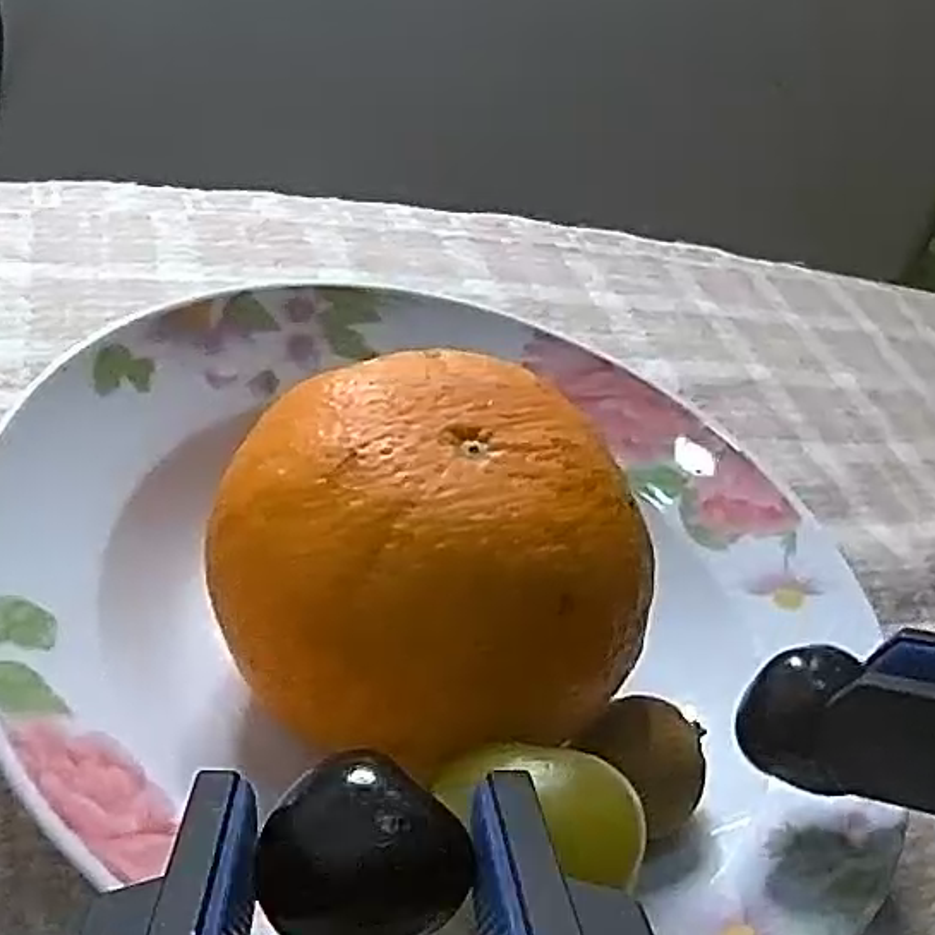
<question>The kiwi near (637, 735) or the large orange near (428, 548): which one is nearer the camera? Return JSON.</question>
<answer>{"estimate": "large orange"}</answer>
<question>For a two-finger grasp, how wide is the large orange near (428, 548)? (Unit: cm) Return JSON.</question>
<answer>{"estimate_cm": 7}</answer>
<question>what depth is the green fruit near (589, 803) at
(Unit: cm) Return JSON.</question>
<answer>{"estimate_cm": 14}</answer>
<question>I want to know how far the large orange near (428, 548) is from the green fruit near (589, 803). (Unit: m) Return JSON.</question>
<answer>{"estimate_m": 0.04}</answer>
